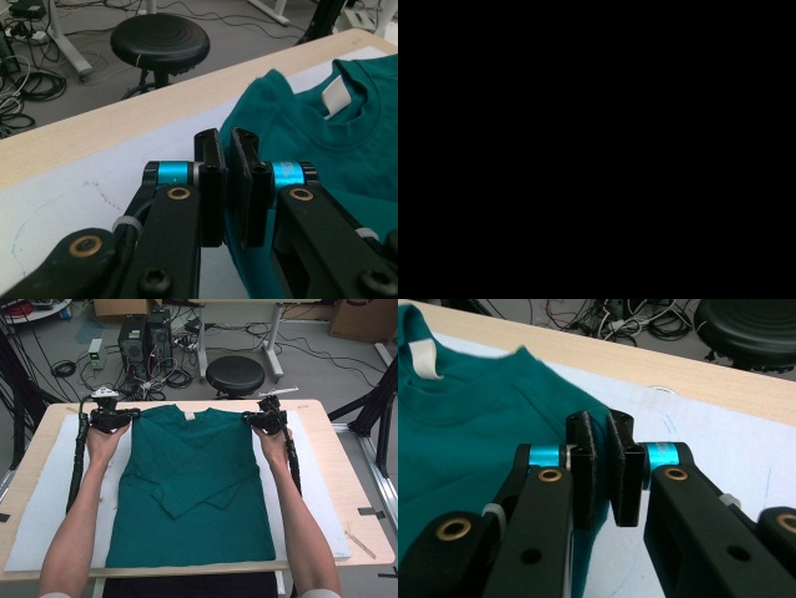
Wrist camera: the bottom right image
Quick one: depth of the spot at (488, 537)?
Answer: 5.9 centimetres
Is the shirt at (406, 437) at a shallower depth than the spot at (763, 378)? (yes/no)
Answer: yes
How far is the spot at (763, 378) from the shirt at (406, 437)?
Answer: 35.4 centimetres
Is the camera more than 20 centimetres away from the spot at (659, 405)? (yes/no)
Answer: yes
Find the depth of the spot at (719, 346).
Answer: 66.8 centimetres
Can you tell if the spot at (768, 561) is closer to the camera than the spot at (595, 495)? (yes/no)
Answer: yes
